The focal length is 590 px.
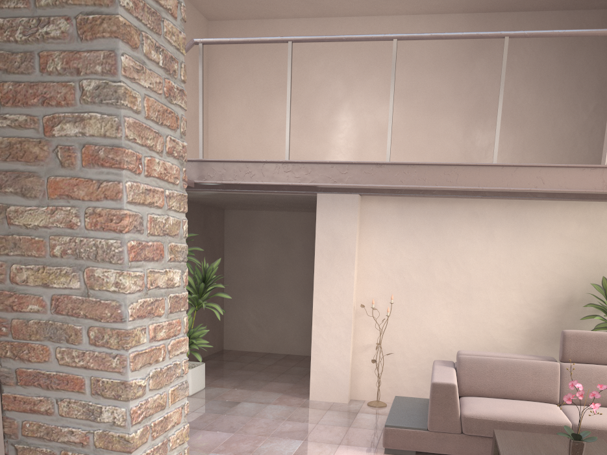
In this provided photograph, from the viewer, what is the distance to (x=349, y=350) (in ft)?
18.7

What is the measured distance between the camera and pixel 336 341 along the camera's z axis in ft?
18.8

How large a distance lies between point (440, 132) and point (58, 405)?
6579mm

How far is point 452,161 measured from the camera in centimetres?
754

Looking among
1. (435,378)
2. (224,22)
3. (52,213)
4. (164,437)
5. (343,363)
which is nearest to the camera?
(52,213)

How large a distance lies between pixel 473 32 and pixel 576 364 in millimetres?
2723

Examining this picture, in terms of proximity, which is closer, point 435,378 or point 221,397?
point 435,378

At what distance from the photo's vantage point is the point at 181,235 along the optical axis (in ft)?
6.50

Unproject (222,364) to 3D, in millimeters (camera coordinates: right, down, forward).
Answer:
(-1057, 1747, 7533)

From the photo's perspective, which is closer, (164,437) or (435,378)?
(164,437)

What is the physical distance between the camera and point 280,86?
26.5 feet

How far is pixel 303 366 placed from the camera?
24.9 feet

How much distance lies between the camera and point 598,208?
5427mm

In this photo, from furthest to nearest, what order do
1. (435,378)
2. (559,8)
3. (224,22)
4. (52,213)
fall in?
(224,22), (559,8), (435,378), (52,213)

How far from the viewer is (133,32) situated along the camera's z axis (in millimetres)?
1724

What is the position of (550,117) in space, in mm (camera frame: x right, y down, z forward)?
(2883, -1242, 7303)

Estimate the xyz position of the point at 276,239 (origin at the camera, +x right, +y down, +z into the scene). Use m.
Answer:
(-0.39, 0.18, 8.62)

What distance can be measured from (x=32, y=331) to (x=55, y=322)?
8 cm

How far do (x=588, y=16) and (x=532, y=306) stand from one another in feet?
12.0

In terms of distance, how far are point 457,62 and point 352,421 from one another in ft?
15.2

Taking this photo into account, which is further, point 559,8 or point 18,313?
point 559,8

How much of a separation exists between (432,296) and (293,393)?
1759mm

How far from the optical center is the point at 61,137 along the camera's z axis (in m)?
1.69
